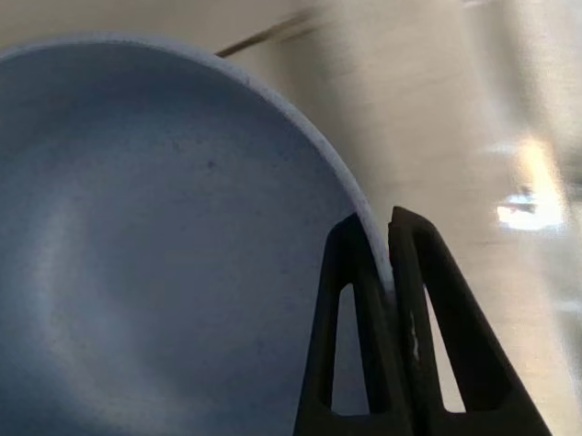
Question: How far away from the viewer does the blue-grey bowl at pixel (93, 313) sit? No need to be exact.
Answer: 196 millimeters

Question: Is it the spot at (54, 188) or the spot at (36, 14) that's farther from the camera?
Answer: the spot at (36, 14)

Question: What's the depth of the spot at (212, 149) in this frame? No need to be exact.
Answer: 181 millimeters

Question: For this image, determine the depth of the spot at (227, 5). No need to be exact.
Answer: 259 millimeters

Question: The spot at (212, 285) is how far from the camera? No need to be exact.
Answer: 189 millimeters

